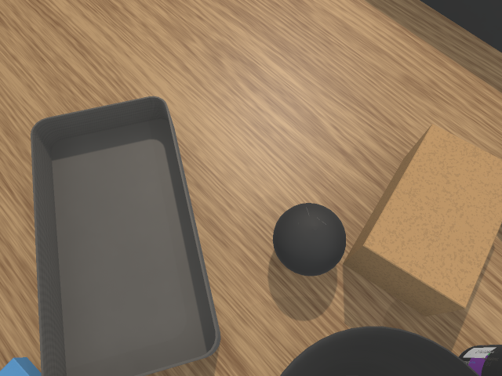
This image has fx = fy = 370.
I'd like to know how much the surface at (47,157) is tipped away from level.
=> 90 deg
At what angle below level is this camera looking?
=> 66 deg
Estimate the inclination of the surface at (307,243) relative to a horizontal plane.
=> 24 deg
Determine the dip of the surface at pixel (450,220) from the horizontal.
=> 0 deg
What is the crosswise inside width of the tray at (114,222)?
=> 5.3 in
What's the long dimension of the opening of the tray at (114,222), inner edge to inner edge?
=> 10.2 in
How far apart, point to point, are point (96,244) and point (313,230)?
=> 8.5 in
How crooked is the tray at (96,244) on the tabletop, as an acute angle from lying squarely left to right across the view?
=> 75 deg
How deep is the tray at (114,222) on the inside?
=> 1.6 in
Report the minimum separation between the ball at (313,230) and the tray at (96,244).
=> 2.6 in
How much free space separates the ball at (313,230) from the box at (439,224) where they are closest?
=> 0.3 in
